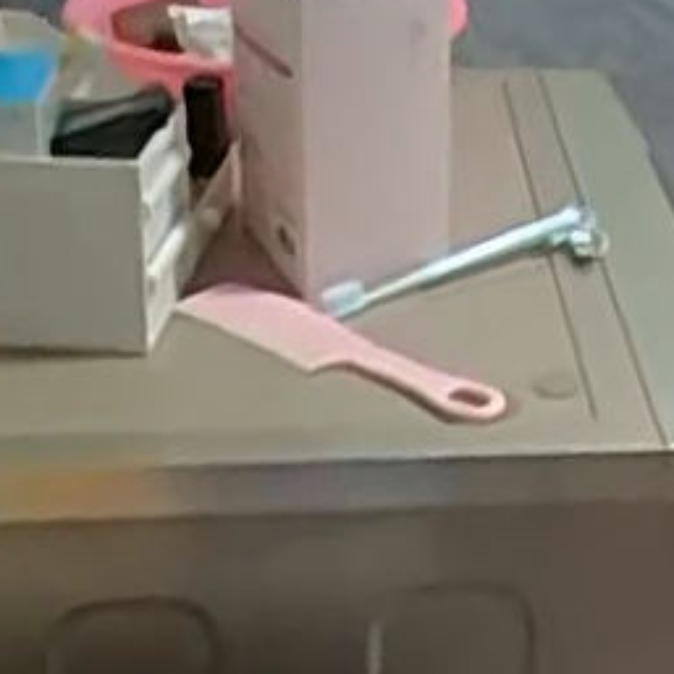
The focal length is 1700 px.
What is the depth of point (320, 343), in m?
0.919
